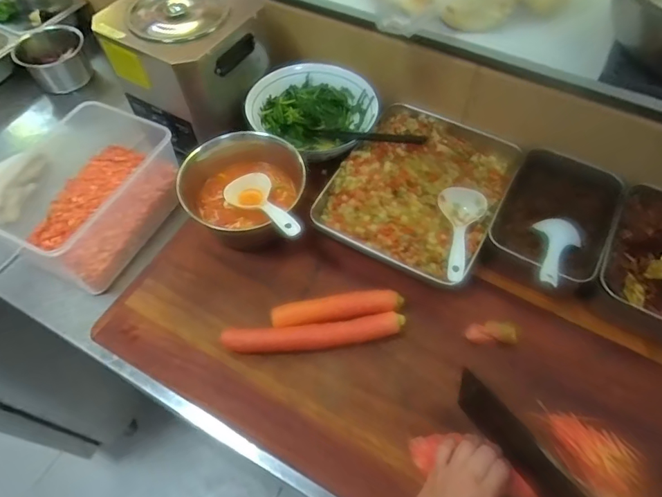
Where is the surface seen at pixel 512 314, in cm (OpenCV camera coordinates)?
(23.3, 8.5, 58.6)

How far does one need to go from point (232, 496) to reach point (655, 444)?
3.068 ft

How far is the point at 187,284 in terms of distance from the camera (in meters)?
0.646

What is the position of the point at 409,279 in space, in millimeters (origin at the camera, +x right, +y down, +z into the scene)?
(109, 43, 633)

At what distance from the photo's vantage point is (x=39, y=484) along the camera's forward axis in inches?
45.23

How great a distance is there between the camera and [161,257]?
0.676 metres

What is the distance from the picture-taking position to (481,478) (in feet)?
1.514

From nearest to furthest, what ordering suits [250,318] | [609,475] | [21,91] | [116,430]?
1. [609,475]
2. [250,318]
3. [21,91]
4. [116,430]

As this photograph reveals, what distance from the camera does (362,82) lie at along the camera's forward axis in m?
0.736

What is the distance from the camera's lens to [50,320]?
631mm

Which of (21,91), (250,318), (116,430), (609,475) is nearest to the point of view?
(609,475)

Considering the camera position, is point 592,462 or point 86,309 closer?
point 592,462

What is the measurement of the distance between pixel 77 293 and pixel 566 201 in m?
0.716

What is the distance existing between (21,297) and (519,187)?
748 mm

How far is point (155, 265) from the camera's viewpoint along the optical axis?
669 mm

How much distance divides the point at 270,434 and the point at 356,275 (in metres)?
0.242

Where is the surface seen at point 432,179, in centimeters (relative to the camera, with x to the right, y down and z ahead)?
(15.9, -10.7, 71.3)

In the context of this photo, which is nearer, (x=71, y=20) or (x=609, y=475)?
(x=609, y=475)

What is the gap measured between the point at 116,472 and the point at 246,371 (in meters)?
0.852

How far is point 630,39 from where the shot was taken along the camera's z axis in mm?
518

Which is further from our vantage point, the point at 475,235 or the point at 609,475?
the point at 475,235

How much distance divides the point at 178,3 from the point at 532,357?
692 mm

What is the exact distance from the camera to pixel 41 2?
1.011m
